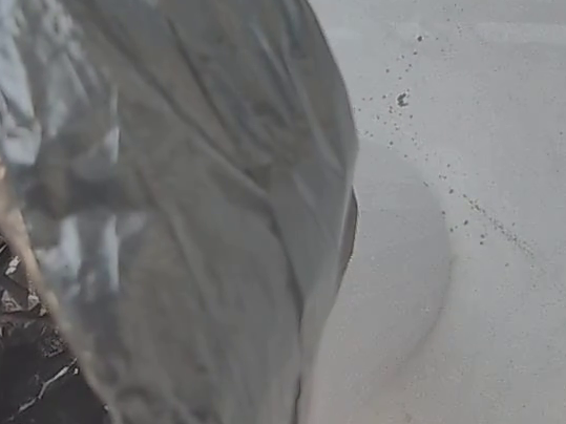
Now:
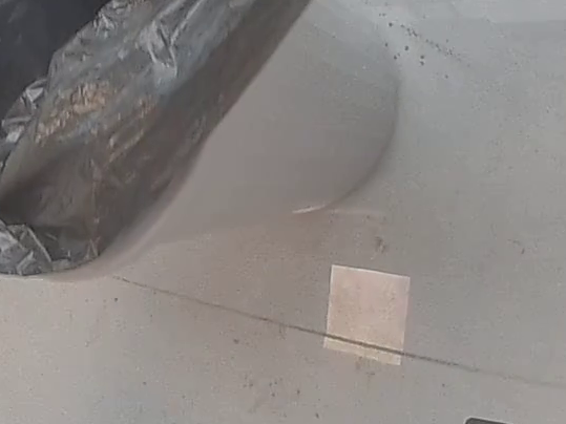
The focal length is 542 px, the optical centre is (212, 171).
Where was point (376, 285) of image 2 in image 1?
out of view
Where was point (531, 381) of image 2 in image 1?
out of view
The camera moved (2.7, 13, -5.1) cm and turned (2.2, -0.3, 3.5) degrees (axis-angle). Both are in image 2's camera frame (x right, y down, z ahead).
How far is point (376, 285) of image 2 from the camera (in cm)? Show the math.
Match in image 1: out of view, so can't triangulate
Depth by eye ~ 40.5 cm
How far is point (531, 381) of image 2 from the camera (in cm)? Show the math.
Match in image 1: out of view, so can't triangulate
Depth by eye ~ 32.7 cm
